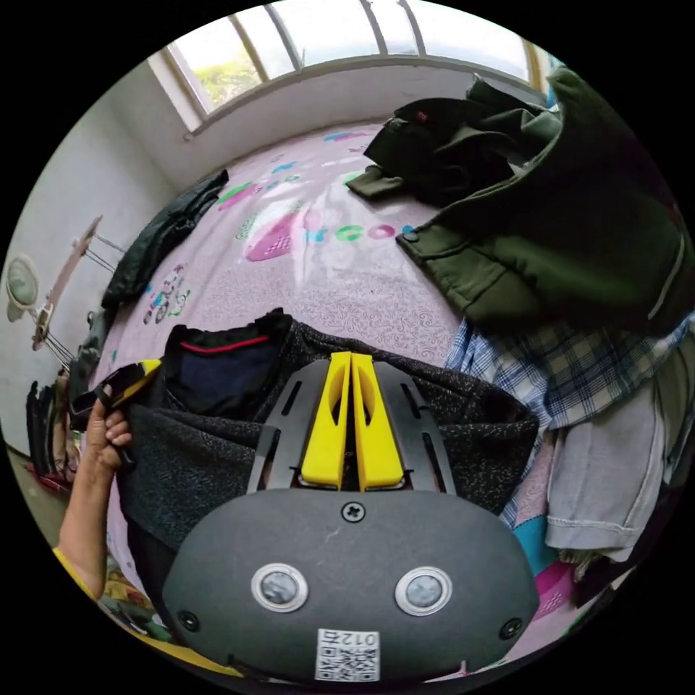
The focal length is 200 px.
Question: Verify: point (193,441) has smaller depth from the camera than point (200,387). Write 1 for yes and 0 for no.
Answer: 1

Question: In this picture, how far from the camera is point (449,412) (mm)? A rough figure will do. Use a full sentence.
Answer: Measured from the camera, point (449,412) is 120 millimeters away.

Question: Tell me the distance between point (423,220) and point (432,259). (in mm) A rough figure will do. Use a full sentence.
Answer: The segment joining point (423,220) and point (432,259) has a length of 96 millimeters.

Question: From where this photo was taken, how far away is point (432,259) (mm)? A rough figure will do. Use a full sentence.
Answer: By my estimate, point (432,259) is 184 millimeters from the camera.

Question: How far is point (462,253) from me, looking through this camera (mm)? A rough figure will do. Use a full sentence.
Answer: The estimated depth of point (462,253) from the camera is 179 millimeters.

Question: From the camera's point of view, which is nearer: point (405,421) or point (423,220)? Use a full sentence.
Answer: Of point (405,421) and point (423,220), the shallower in depth is point (405,421).

